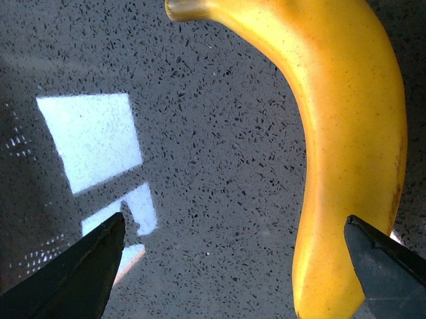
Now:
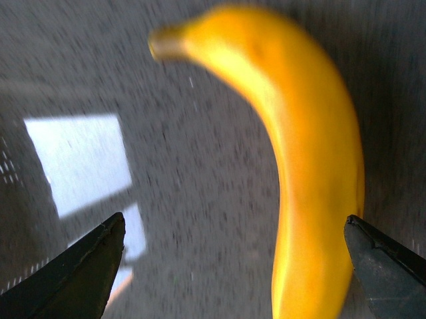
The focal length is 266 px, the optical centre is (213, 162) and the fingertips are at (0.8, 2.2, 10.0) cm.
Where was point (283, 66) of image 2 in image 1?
[320, 22]
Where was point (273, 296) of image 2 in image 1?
[294, 279]
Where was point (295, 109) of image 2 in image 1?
[333, 73]
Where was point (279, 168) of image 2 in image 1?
[308, 142]
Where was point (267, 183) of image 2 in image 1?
[292, 158]
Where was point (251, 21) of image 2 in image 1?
out of view
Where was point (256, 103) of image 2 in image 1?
[285, 67]
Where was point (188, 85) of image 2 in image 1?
[206, 49]
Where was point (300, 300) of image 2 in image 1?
[325, 284]
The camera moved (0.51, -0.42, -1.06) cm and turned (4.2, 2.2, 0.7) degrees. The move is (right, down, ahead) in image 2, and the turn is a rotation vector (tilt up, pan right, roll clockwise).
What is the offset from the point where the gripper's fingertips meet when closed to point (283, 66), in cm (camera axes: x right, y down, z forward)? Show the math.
Same point in image 1: (320, 22)
Lens distortion: small
Without the rotation = (320, 22) rotated by (-4.2, -2.2, -0.7) degrees = (303, 47)
Shift in x = 303 − 283 = 20 px
Pixels from centre = 303 − 213 = 90 px
Depth = (focal length × move right − pixels from centre × move ahead) ÷ shift = (266 × 0.51 − 90 × (-1.06)) ÷ 20 = (135.66 − (-95.4)) ÷ 20 = 231.06 ÷ 20 = 11.6 cm
Right of the camera = (x − centre x) × depth ÷ focal length = (283 − 213) × 11.6 ÷ 266 = 3.1 cm
Down from the camera = (y − centre y) × depth ÷ focal length = (66 − 162) × 11.6 ÷ 266 = -4.2 cm
From the fingertips = (right, down, depth) − fingertips = (3.1, -4.2, 11.6) − (0.8, 2.2, 10.0) = (2.3, -6.4, 1.6) cm
Would closing now pinch that exact spot? no
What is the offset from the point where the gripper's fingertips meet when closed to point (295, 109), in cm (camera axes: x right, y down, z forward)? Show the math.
Same point in image 1: (333, 73)
Lens distortion: small
Without the rotation = (333, 73) rotated by (-4.2, -2.2, -0.7) degrees = (318, 94)
Shift in x = 318 − 295 = 23 px
Pixels from centre = 318 − 213 = 105 px
Depth = (focal length × move right − pixels from centre × move ahead) ÷ shift = (266 × 0.51 − 105 × (-1.06)) ÷ 23 = (135.66 − (-111.3)) ÷ 23 = 246.96 ÷ 23 = 10.7 cm
Right of the camera = (x − centre x) × depth ÷ focal length = (295 − 213) × 10.7 ÷ 266 = 3.3 cm
Down from the camera = (y − centre y) × depth ÷ focal length = (109 − 162) × 10.7 ÷ 266 = -2.1 cm
From the fingertips = (right, down, depth) − fingertips = (3.3, -2.1, 10.7) − (0.8, 2.2, 10.0) = (2.5, -4.3, 0.7) cm
Would closing now pinch that exact spot? no
